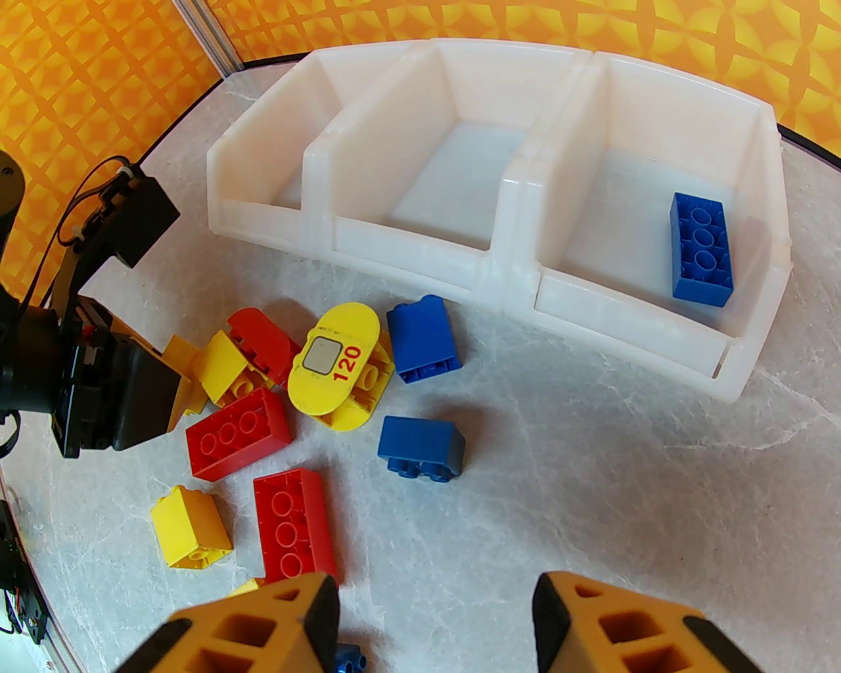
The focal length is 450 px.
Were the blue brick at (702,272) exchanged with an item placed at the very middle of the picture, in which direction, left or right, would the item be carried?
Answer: right
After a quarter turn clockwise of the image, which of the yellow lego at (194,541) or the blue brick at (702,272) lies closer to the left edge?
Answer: the yellow lego
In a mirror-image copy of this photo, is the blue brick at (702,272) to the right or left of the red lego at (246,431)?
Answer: left
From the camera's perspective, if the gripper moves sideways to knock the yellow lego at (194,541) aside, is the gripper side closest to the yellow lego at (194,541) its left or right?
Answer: left
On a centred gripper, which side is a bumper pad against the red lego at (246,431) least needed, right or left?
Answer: right
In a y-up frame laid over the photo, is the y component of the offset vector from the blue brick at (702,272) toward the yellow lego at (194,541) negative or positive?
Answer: negative
